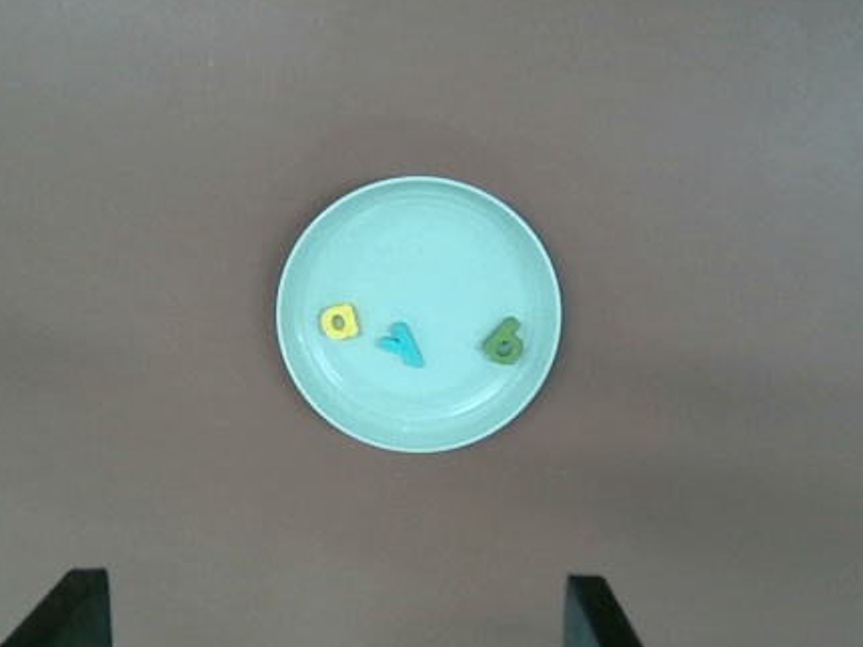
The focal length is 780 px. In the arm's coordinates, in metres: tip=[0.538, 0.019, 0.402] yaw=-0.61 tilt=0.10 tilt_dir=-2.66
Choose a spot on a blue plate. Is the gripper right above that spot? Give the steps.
Blue plate: at (433, 261)
Going straight down, the gripper lands at: (399, 281)
Gap right in the image ≈ 0.025 m
Gap up in the image ≈ 0.014 m
Image right, in the arm's axes = (cos(yaw), sin(yaw)) = (cos(-0.61), sin(-0.61)) = (0.820, -0.573)
Image up, in the arm's axes = (-sin(yaw), cos(yaw)) = (0.573, 0.820)
Move = gap right × image right + gap up × image up = 0.025 × (0.820, -0.573) + 0.014 × (0.573, 0.820) = (0.029, -0.003) m
Goal = tip + move = (0.538, 0.019) + (0.029, -0.003) = (0.567, 0.016) m
Length of the move = √(0.029² + (-0.003)²) = 0.029 m
Lined up (within 0.02 m)? 0.029 ≥ 0.02, so no
